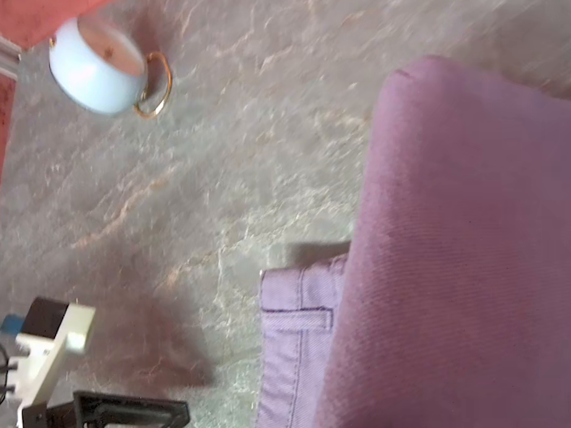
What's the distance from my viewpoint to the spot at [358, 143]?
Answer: 12.7 inches
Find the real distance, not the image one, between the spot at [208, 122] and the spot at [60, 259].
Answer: 10.2 inches
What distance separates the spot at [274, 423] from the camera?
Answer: 11.5 inches
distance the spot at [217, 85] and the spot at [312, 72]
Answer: 4.4 inches
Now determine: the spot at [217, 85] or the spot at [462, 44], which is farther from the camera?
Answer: the spot at [217, 85]
